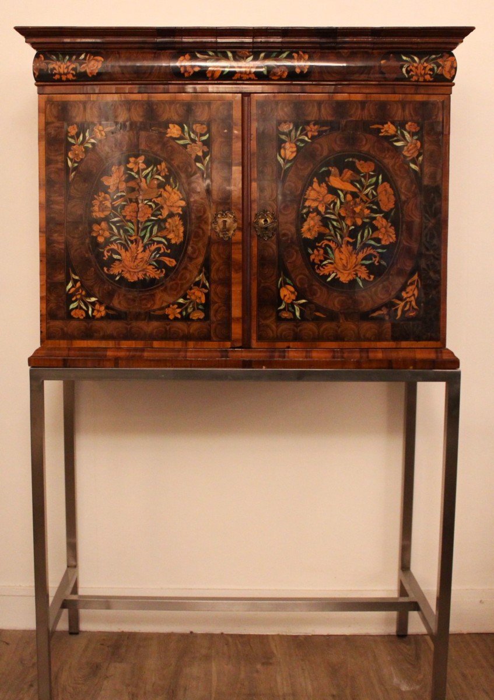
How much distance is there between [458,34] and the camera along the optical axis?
5.31ft

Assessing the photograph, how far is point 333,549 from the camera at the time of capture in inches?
90.0

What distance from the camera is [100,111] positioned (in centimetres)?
166

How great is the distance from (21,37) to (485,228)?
1.68 m

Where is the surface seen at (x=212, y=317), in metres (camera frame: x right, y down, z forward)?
(-0.09, -0.09, 1.69)

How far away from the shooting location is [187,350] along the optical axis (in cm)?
169

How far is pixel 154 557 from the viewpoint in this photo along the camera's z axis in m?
2.29

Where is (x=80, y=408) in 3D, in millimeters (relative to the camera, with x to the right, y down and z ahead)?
(-587, 204, 2234)

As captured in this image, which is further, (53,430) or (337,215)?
(53,430)

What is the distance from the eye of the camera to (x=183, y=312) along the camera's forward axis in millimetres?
1693

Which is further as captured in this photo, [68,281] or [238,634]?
[238,634]

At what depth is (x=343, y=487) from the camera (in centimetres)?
227

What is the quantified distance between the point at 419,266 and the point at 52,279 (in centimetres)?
98

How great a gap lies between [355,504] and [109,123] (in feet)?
4.91

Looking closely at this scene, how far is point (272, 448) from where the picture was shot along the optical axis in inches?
88.6

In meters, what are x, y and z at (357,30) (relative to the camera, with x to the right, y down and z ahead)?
(0.28, -0.81, 1.61)

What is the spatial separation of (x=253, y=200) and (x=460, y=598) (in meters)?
1.63

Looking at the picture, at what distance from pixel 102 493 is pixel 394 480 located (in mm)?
1043

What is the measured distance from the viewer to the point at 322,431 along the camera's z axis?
7.38 ft

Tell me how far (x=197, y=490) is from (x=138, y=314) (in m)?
0.83
